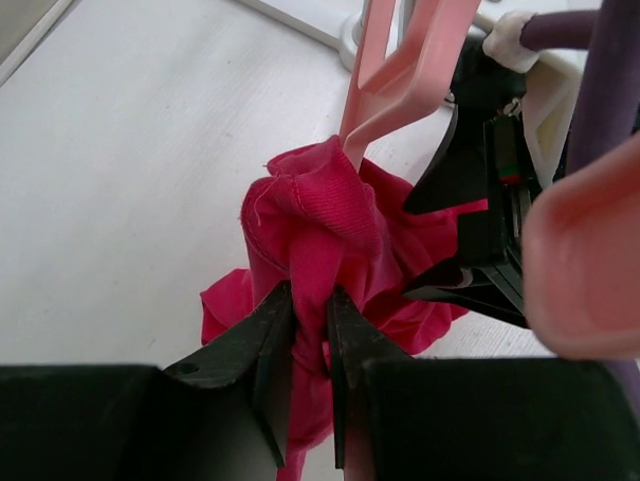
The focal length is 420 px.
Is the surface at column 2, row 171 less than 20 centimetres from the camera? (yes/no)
no
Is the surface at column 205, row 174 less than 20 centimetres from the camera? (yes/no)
no
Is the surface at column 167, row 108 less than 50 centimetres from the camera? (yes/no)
yes
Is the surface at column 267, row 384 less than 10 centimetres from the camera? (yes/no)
yes
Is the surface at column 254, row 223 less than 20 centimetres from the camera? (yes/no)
yes
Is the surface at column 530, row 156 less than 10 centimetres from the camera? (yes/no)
no
